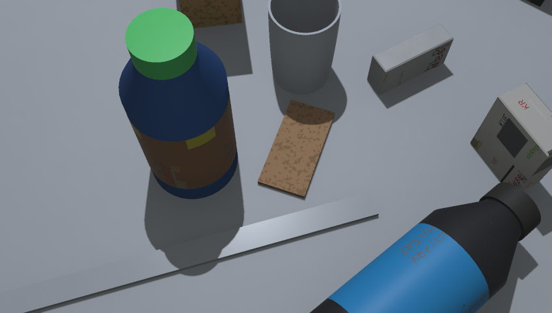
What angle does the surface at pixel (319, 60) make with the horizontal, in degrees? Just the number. 88
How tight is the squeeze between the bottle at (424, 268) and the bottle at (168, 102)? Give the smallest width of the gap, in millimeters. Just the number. 93
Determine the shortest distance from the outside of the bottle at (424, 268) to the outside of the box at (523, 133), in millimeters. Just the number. 17
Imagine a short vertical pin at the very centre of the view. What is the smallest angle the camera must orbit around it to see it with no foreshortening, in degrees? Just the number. 63
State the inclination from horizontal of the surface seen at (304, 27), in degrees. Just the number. 88
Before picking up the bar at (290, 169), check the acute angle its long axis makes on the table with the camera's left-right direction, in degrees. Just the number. 70
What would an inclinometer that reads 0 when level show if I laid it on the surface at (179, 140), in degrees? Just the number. 89
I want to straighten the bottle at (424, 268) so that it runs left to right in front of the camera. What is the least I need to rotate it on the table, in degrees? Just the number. 38
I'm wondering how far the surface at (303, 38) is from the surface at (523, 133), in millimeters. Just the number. 130
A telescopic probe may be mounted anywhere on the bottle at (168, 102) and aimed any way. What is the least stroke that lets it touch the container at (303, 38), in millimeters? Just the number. 47
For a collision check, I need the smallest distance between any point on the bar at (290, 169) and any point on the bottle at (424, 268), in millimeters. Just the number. 61
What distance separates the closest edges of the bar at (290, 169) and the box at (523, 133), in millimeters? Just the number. 86
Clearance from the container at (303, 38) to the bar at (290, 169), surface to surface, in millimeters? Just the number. 6
